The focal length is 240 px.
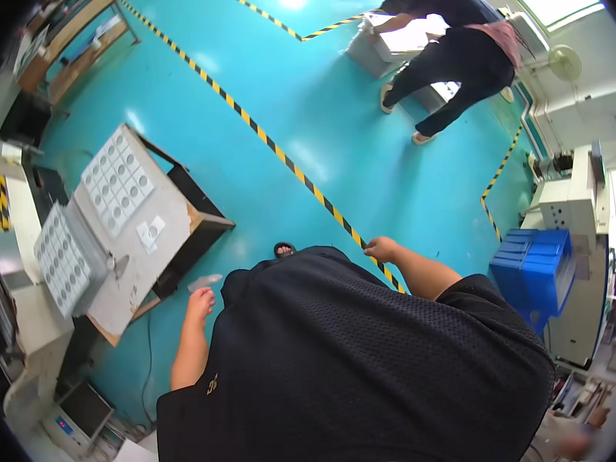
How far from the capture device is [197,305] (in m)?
0.516

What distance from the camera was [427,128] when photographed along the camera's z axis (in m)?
1.296

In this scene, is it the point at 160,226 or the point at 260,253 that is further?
the point at 260,253

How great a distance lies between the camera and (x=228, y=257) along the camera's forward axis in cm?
129.4

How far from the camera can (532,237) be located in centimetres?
127.4

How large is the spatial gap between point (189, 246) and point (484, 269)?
2067 mm

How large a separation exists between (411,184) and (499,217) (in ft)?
3.223

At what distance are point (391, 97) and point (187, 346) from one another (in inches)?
63.08

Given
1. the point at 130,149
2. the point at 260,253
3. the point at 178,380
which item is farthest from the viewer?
the point at 260,253

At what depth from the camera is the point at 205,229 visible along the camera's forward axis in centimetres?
109.5

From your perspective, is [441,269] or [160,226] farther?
[160,226]

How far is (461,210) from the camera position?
1.497 meters

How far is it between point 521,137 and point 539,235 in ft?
4.386

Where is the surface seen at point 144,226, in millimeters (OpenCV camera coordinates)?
(-476, -13, 574)

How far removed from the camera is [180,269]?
1113 mm

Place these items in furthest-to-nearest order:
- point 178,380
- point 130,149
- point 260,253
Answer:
point 260,253 → point 130,149 → point 178,380

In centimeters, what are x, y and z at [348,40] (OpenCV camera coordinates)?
(28.8, -149.1, 139.2)

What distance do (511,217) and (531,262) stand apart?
0.618 meters

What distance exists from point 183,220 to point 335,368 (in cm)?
56.6

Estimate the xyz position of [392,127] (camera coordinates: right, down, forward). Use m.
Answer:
(0.560, -0.693, 1.414)

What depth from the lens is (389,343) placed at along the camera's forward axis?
0.619 feet

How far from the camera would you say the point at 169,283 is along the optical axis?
3.603ft
